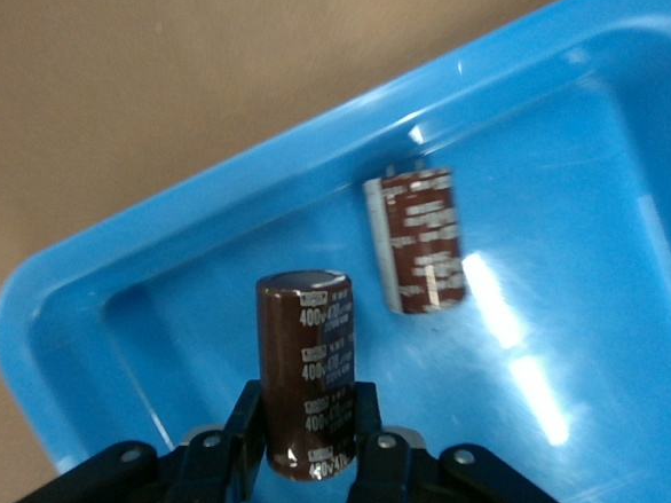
how far away is the tray located at column 233, row 164 from pixel column 12, row 18
Answer in inches.
About 4.5in.
If I'm looking through this camera, how far away is the tray located at column 233, row 164 in inches?
About 5.5in.
Find the depth of pixel column 531, row 65. Answer in inches.
About 5.2in.
The dark brown capacitor located at column 308, row 343 or pixel column 236, row 299, farther from camera?
Pixel column 236, row 299.
Report the point-to-point distance between the dark brown capacitor located at column 308, row 343 and pixel column 437, row 83. Answer in inches.
About 3.4in.
At what distance from the camera does pixel column 12, row 18 appear in inches?
About 6.7in.
Quick one: pixel column 189, row 270 nearer the lens than pixel column 445, row 495? Return a boolean.
False
